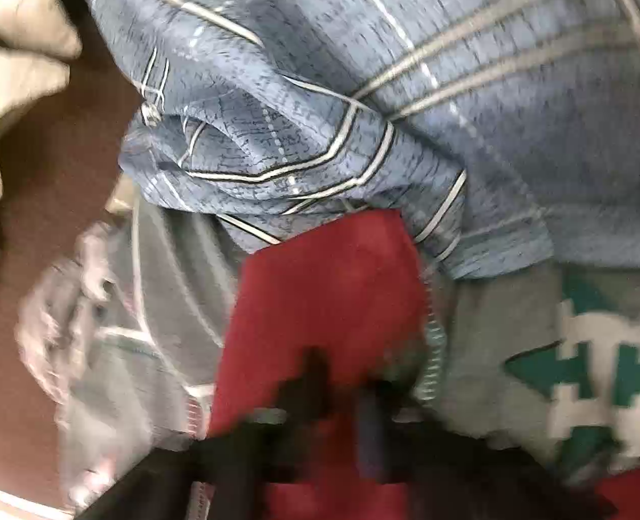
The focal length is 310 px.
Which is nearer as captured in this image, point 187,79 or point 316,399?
point 316,399

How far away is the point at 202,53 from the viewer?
7.4 centimetres

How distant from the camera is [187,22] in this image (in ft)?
0.221

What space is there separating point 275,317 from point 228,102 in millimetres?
79

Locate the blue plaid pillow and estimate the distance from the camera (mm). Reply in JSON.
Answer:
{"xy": [428, 79], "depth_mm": 72}

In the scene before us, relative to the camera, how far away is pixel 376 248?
103mm

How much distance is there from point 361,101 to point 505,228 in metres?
0.069

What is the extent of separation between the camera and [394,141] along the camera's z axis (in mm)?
89

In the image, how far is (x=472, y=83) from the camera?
6.5 centimetres

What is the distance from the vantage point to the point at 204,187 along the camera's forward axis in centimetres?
11.7

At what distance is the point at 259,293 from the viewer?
0.109 m

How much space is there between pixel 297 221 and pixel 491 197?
7.3 centimetres

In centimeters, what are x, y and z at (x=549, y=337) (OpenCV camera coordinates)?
(8.6, 2.8, 9.1)

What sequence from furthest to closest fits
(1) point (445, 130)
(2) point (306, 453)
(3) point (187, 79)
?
(3) point (187, 79)
(1) point (445, 130)
(2) point (306, 453)

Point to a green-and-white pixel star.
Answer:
(601, 373)

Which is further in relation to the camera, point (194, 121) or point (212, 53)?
point (194, 121)

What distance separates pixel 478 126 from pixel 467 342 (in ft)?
0.282

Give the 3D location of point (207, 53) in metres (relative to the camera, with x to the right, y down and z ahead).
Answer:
(-0.034, -0.062, 0.074)

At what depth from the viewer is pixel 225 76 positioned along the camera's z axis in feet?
0.262

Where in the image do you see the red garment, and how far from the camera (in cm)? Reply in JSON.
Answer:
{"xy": [327, 302], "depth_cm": 10.1}
